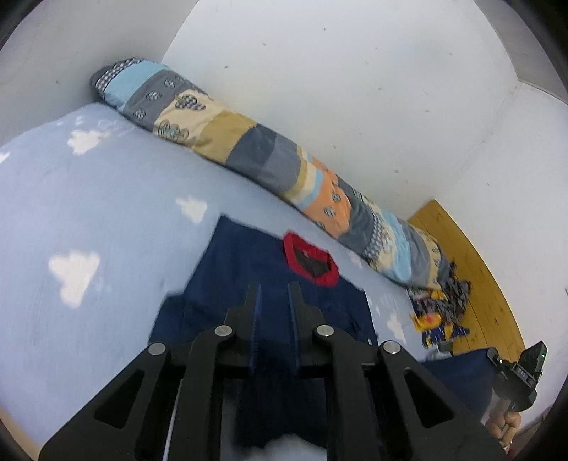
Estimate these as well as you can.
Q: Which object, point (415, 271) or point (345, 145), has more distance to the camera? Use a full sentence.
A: Of point (415, 271) and point (345, 145), the more remote from the camera is point (345, 145).
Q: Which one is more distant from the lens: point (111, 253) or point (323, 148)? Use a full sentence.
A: Of point (111, 253) and point (323, 148), the more distant from the viewpoint is point (323, 148).
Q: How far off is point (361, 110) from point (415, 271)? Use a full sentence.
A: Between point (415, 271) and point (361, 110), the distance is 82.5 cm.
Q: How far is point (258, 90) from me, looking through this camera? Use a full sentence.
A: From where the picture was taken, point (258, 90) is about 90.4 cm away.
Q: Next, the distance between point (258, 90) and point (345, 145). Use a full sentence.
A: In the real scene, point (258, 90) and point (345, 145) are separated by 53.5 cm, point to point.
